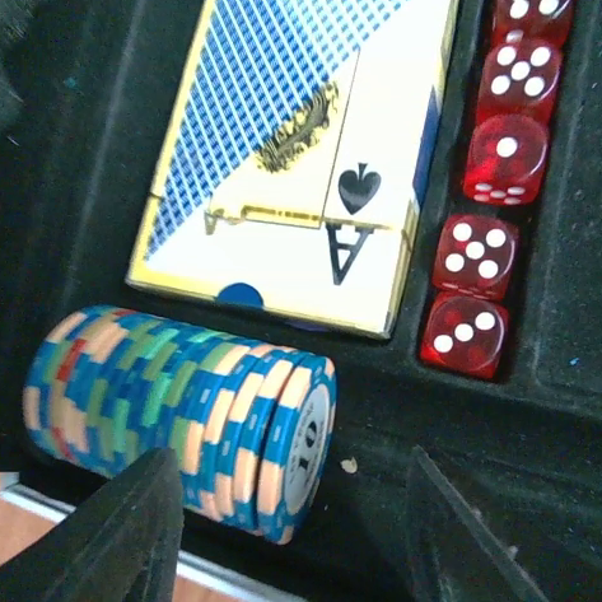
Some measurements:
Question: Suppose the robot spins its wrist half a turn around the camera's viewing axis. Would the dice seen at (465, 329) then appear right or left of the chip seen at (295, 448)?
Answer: left

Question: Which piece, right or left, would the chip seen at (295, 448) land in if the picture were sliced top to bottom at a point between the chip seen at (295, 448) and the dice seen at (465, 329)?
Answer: left

